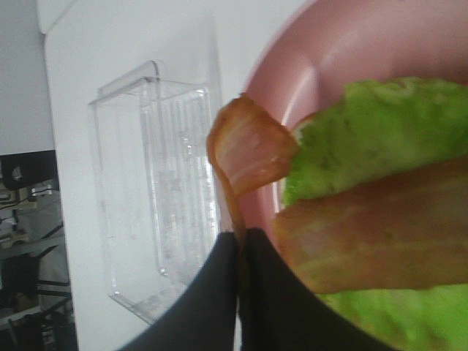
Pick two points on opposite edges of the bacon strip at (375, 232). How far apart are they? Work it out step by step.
Actual size ≈ 4.4 cm
Edges: (369, 183), (383, 287)
Apparent size = √((383 − 369)² + (287 − 183)²) = 105 px
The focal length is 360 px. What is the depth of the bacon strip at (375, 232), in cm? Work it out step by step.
Distance from the camera = focal length × actual size / apparent size = 360 × 4.4 / 105 = 15.1 cm
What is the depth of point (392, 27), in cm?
15.9
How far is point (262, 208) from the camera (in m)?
0.226
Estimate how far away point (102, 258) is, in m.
0.518
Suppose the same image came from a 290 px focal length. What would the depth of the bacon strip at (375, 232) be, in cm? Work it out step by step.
Distance from the camera = focal length × actual size / apparent size = 290 × 4.4 / 105 = 12.2 cm
